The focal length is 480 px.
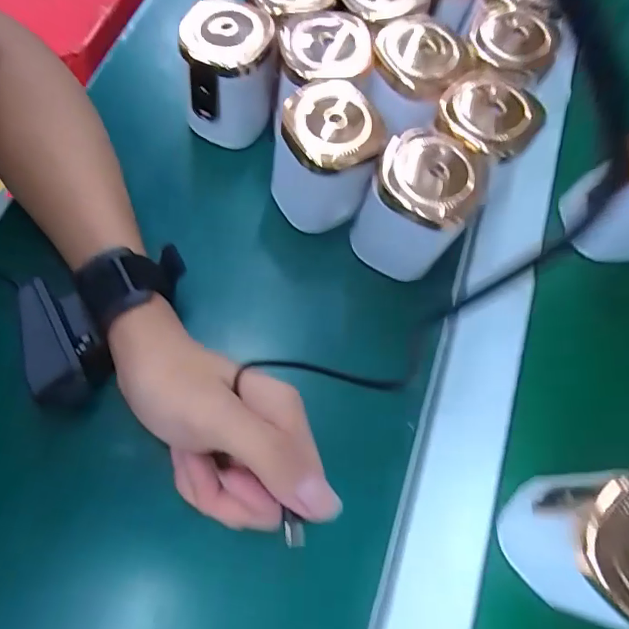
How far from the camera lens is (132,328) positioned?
0.23 metres

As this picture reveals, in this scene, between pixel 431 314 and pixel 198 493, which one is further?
pixel 431 314

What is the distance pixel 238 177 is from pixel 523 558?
28.5 centimetres

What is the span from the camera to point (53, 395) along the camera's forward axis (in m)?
0.23

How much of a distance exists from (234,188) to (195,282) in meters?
0.08

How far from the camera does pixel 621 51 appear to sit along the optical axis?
566mm

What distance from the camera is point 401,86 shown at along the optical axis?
0.973 feet

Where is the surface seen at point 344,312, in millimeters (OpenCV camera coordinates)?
(19, -3, 354)

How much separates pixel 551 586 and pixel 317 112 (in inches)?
11.39

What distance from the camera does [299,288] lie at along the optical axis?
35.3 cm

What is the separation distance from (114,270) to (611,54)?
597 millimetres

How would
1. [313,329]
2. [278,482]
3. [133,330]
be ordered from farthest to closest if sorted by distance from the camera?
1. [313,329]
2. [133,330]
3. [278,482]

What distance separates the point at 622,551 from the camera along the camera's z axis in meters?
0.22

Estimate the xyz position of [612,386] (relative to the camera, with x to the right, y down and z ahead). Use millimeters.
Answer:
(270, 65, 498)

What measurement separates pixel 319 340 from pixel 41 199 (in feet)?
0.70

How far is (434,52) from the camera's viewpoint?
305mm

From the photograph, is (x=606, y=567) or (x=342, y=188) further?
(x=342, y=188)

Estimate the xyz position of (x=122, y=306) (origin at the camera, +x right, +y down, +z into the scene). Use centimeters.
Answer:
(-9.8, -0.5, 23.3)

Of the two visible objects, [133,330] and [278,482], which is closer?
[278,482]

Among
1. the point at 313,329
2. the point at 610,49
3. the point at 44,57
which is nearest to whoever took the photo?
the point at 44,57

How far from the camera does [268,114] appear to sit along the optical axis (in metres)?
0.33

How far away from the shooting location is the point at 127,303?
232 mm

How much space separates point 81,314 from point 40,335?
0.91 inches
